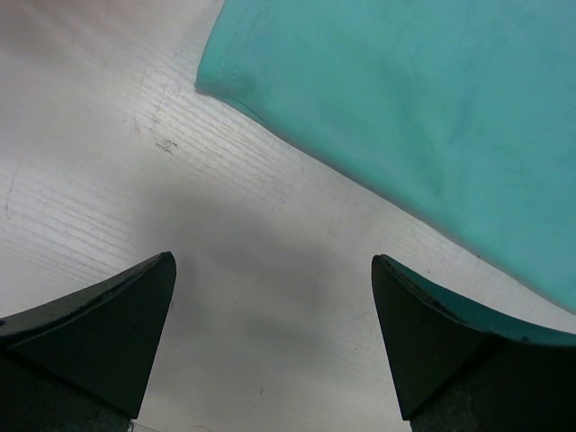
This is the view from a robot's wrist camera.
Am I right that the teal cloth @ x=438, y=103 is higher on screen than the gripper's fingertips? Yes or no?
Yes.

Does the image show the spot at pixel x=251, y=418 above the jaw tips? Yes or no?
No.

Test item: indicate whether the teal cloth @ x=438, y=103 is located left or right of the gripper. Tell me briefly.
Hmm, right.

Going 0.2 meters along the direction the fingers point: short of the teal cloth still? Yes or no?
no

